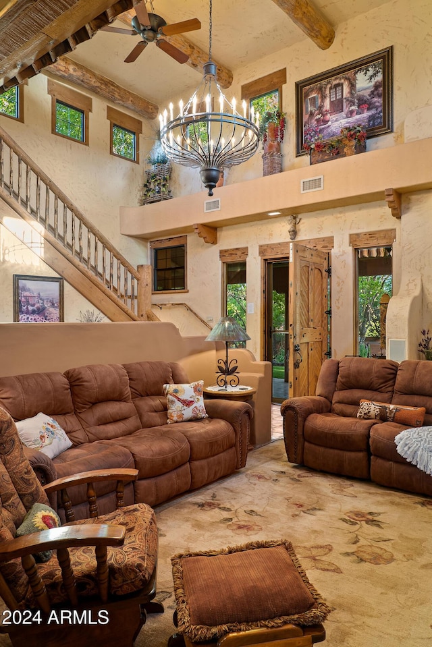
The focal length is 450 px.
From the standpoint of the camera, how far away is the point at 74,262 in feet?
19.7

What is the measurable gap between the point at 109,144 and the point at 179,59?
404 centimetres

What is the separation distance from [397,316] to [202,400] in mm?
2882

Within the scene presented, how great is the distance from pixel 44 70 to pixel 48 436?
273 inches

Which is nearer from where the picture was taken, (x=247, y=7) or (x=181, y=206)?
(x=247, y=7)

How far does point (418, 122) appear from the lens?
5.76m

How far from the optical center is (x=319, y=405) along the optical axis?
4.26 metres

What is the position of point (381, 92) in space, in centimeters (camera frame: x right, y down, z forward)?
(237, -333, 643)

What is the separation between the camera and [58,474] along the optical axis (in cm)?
266

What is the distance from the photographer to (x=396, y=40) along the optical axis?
630 centimetres

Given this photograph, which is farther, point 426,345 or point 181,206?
point 181,206

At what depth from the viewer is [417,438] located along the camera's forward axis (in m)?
3.38

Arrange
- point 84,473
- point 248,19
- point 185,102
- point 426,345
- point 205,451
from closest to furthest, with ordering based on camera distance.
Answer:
point 84,473
point 205,451
point 426,345
point 248,19
point 185,102

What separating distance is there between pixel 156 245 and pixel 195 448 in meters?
6.23

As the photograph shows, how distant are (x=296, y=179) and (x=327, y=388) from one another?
11.1 feet

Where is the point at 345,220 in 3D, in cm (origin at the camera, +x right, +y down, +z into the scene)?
(191, -152, 657)

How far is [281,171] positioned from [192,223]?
1.71 metres

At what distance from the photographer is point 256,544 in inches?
76.3

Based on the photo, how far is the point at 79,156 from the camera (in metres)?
8.23

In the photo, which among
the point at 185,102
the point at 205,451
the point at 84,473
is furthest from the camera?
the point at 185,102

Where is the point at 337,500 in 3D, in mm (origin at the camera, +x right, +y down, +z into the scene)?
(909, 1331, 3354)

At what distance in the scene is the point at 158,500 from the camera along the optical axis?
10.4 feet

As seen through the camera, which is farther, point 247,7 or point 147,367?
point 247,7
